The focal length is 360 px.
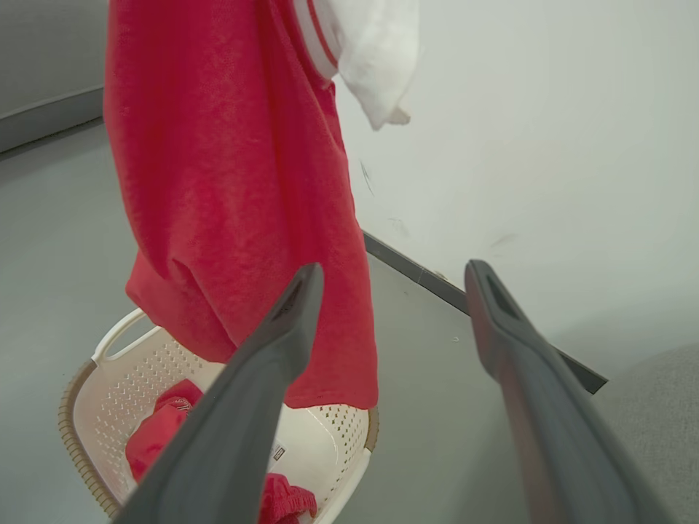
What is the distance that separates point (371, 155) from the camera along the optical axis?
22.93 inches

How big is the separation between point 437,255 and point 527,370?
548mm

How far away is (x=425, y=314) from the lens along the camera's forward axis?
0.65 metres

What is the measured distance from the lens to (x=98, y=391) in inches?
14.83

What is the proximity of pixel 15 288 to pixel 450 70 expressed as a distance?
764 millimetres

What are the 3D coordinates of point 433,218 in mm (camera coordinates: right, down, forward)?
(135, -69, 564)

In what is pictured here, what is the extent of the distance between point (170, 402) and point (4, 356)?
306 mm

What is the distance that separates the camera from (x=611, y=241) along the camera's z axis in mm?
401

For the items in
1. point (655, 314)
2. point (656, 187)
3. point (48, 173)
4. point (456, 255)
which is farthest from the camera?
point (48, 173)

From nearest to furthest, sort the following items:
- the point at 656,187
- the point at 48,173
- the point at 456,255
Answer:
the point at 656,187 → the point at 456,255 → the point at 48,173

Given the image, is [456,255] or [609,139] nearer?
[609,139]

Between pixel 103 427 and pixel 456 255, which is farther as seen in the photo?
pixel 456 255

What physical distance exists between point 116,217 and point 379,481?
2.311ft

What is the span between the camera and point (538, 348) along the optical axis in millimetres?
70

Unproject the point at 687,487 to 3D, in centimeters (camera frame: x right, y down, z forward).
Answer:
(22.3, 15.0, 21.2)

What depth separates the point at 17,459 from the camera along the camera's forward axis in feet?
1.47

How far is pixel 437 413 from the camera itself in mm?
526

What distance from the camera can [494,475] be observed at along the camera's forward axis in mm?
471

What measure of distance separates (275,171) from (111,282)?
644 mm

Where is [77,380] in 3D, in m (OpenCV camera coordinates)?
(-0.259, 0.113, 0.353)

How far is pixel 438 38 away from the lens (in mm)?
415

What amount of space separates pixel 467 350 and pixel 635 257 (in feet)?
0.96

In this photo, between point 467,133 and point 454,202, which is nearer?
point 467,133
